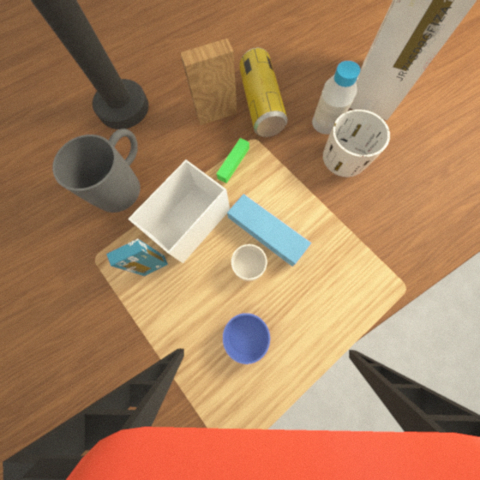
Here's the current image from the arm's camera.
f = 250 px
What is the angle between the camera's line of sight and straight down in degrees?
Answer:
Roughly 15 degrees.
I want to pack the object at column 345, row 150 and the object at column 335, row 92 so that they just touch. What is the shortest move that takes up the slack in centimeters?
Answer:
Roughly 1.0 centimetres.
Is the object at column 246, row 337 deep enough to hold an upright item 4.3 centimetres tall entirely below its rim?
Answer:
No.
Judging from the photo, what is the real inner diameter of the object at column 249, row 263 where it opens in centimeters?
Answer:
Roughly 4.5 centimetres.
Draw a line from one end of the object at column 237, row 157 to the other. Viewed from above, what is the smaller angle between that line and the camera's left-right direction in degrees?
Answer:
Roughly 60 degrees.
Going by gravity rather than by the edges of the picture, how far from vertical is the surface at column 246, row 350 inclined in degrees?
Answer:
Roughly 89 degrees.
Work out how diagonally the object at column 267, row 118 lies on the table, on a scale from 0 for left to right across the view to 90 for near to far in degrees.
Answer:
Roughly 80 degrees.
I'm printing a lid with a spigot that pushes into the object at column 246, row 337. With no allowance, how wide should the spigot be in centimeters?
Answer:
Roughly 5.5 centimetres.
